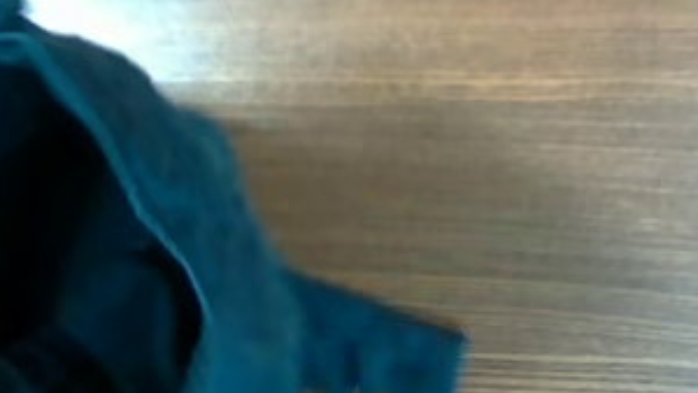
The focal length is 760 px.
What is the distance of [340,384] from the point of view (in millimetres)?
359

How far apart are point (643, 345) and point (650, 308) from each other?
0.017 meters

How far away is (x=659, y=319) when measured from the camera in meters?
0.345

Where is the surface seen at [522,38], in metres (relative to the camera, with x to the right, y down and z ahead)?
(0.081, -0.074, 0.347)

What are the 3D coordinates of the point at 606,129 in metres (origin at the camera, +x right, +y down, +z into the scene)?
(0.118, -0.031, 0.344)

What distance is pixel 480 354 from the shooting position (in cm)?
35.8

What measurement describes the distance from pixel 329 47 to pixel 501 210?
11.3 cm

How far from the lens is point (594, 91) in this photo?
0.344 meters

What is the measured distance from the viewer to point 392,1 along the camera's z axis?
355 millimetres

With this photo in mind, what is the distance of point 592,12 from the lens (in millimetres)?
342

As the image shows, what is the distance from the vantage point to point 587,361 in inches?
13.82

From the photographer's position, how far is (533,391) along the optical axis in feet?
1.166

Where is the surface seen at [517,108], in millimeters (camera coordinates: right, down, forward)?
(79, -41, 349)

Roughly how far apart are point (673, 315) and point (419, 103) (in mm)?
150

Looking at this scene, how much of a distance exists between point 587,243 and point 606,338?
0.044 meters

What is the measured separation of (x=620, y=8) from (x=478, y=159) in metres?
0.095

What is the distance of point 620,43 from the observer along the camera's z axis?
0.340 m

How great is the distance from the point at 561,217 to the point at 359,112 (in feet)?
0.349
